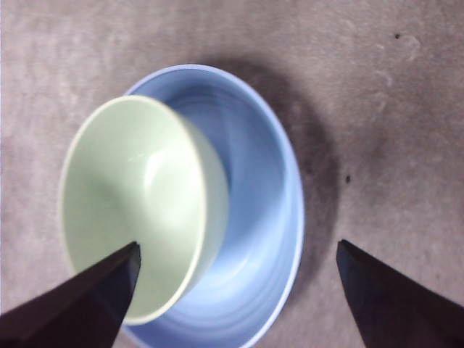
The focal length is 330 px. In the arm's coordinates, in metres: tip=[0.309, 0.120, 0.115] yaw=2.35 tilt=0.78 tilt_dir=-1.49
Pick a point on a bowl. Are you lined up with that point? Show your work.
Bowl: at (143, 180)
Spot straight below the gripper: (326, 236)
Error right in the image ≈ -0.144 m
Error up in the image ≈ 0.036 m
Image right, in the arm's axes = (cos(yaw), sin(yaw)) = (cos(2.35), sin(2.35)) = (-0.703, 0.711)
Image up, in the arm's axes = (-sin(yaw), cos(yaw)) = (-0.711, -0.703)
Move = error right × image right + error up × image up = -0.144 × (-0.703, 0.711) + 0.036 × (-0.711, -0.703) = (0.076, -0.128) m
Goal = tip + move = (0.309, 0.120) + (0.076, -0.128) = (0.385, -0.008) m
Distance to move = √(0.076² + (-0.128)²) = 0.149 m
Lined up (within 0.02 m)? 0.149 ≥ 0.02, so no
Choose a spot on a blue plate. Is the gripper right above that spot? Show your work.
Blue plate: at (241, 295)
Spot straight below the gripper: (326, 236)
Error right in the image ≈ -0.056 m
Error up in the image ≈ -0.041 m
Image right, in the arm's axes = (cos(yaw), sin(yaw)) = (cos(2.35), sin(2.35)) = (-0.703, 0.711)
Image up, in the arm's axes = (-sin(yaw), cos(yaw)) = (-0.711, -0.703)
Move = error right × image right + error up × image up = -0.056 × (-0.703, 0.711) + (-0.041) × (-0.711, -0.703) = (0.069, -0.011) m
Goal = tip + move = (0.309, 0.120) + (0.069, -0.011) = (0.378, 0.109) m
Distance to move = √(0.069² + (-0.011)²) = 0.070 m
Lined up (within 0.02 m)? 0.070 ≥ 0.02, so no
